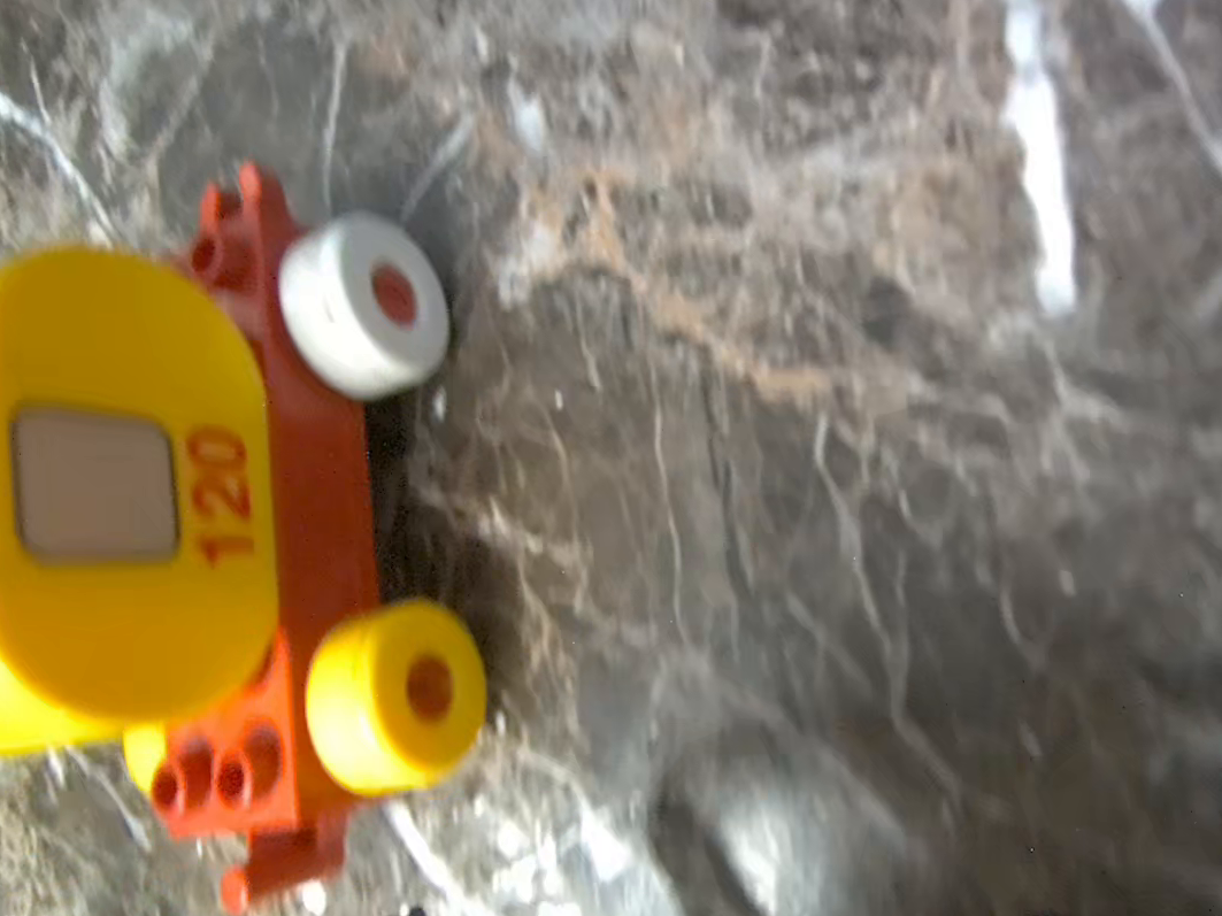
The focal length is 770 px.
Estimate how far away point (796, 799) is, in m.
0.112
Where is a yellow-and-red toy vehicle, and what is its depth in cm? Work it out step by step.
Location: (97, 502)
Opposite edges: (37, 253), (317, 877)
Size in pixels = √((317 - 37)² + (877 - 253)²) = 684 px
Real size ≈ 9.7 cm
Depth = focal length × real size / size in pixels = 770 × 9.7 / 684 = 10.9 cm
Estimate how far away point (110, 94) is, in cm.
20.7
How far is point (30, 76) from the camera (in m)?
0.227
